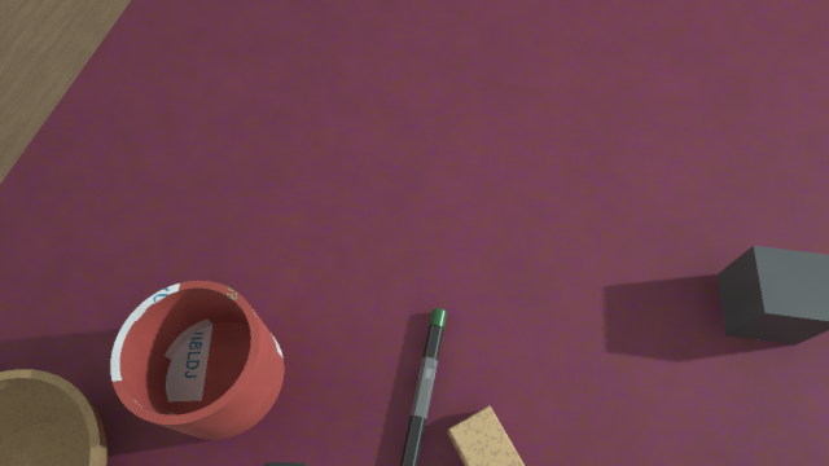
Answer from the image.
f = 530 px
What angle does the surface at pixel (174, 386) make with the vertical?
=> 90°.
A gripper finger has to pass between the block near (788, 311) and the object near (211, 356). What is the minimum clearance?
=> 287 mm.
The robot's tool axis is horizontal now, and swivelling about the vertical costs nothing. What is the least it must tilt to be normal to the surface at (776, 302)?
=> 90°.
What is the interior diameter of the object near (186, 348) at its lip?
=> 68 mm.
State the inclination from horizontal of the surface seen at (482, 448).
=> 0°.
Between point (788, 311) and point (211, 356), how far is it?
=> 348 mm.
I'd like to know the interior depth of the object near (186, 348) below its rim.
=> 57 mm.
